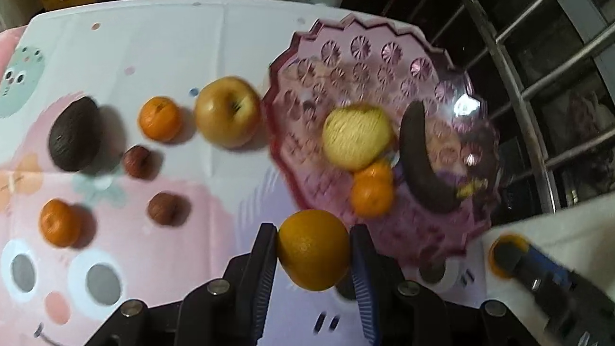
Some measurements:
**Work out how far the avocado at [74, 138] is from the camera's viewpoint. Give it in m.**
0.199 m

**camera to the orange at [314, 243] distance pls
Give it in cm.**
10.9 cm

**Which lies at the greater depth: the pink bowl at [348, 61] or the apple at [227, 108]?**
the pink bowl

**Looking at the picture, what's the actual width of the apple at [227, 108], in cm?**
6.2 cm

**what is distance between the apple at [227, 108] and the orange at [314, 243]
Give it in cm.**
17.1 cm

